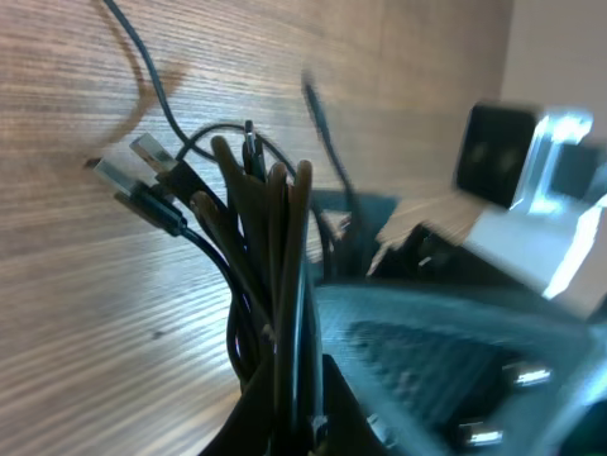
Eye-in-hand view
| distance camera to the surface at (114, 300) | 22.6 centimeters. |
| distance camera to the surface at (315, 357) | 8.0 centimeters. |
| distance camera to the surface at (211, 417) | 30.5 centimeters. |
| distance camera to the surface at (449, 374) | 11.2 centimeters. |
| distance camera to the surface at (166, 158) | 23.3 centimeters. |
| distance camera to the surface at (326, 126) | 35.3 centimeters. |
